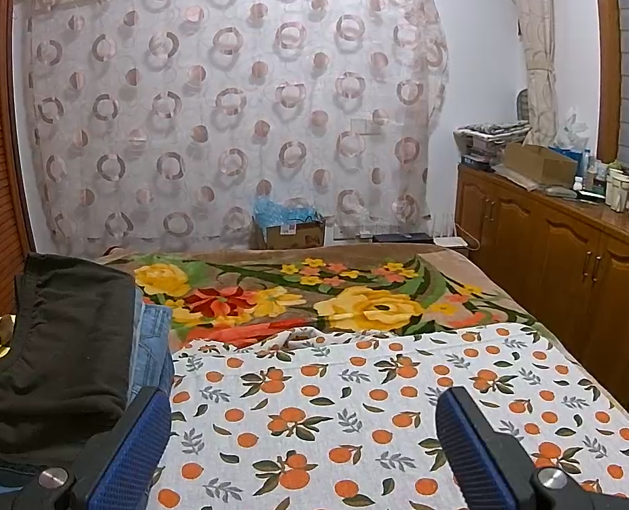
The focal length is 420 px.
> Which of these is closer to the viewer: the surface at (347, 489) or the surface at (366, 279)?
surface at (347, 489)
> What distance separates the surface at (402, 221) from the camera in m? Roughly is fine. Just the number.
2.3
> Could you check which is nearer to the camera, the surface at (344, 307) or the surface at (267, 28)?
surface at (344, 307)
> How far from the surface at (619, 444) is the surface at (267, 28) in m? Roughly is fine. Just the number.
2.1
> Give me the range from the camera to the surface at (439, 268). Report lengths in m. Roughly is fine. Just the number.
1.4
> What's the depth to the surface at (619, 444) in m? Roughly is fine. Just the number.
0.3
